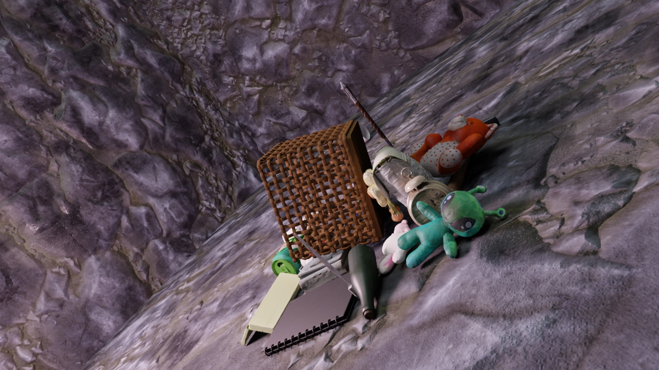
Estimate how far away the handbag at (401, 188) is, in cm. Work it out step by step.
Opposite edges: (376, 153), (415, 190)
Physical size: about 11.2 cm
Apparent size = sqrt((415 - 376)^2 + (190 - 153)^2) = 54 px
Focal length: about 470 px
Depth = focal length * physical size / apparent size = 470 * 11.2 / 54 = 97.5 cm
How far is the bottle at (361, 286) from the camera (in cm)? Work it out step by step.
Opposite edges: (361, 244), (368, 319)
Physical size: about 14.1 cm
Apparent size = sqrt((368 - 361)^2 + (319 - 244)^2) = 75 px
Depth = focal length * physical size / apparent size = 470 * 14.1 / 75 = 88.4 cm
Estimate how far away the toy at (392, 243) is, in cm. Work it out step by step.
Opposite edges: (400, 221), (390, 271)
Physical size: about 10.0 cm
Apparent size = sqrt((400 - 390)^2 + (271 - 221)^2) = 51 px
Depth = focal length * physical size / apparent size = 470 * 10.0 / 51 = 92.2 cm
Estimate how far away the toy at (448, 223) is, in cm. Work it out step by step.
Opposite edges: (397, 242), (505, 210)
Physical size: about 19.9 cm
Apparent size = sqrt((505 - 397)^2 + (242 - 210)^2) = 113 px
Depth = focal length * physical size / apparent size = 470 * 19.9 / 113 = 82.8 cm
